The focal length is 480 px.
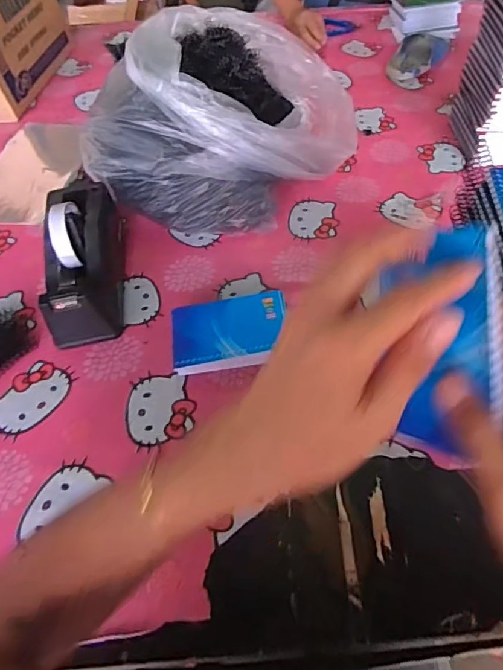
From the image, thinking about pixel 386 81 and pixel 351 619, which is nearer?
pixel 351 619

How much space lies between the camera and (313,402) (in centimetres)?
22.9

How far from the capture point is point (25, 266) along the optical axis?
28.52 inches

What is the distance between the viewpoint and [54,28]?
0.996m

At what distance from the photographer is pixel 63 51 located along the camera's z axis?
3.463ft

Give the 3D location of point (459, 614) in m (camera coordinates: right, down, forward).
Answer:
(0.180, 0.229, 0.450)

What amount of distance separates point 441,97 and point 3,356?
2.749 ft

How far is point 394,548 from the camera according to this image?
0.481 m

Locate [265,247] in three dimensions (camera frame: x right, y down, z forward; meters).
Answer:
(0.023, -0.131, 0.684)

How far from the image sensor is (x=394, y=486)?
1.645 ft

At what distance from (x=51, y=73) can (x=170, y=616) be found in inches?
40.56

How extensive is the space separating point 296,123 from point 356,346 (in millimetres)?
594

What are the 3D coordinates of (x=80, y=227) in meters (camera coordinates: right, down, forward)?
(-0.212, -0.141, 0.614)

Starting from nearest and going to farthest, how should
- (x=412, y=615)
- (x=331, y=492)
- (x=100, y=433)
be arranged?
(x=412, y=615) → (x=331, y=492) → (x=100, y=433)

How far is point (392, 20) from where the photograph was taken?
1.004 metres

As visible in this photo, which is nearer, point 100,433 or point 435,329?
point 435,329

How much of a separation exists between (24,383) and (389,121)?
0.704 meters

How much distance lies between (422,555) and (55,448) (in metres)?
0.387

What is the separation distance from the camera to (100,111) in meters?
0.667

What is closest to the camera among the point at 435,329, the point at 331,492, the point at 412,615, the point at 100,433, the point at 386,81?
the point at 435,329

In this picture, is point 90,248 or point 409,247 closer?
point 409,247

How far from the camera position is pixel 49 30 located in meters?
0.986

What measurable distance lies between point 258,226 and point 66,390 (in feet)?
1.061
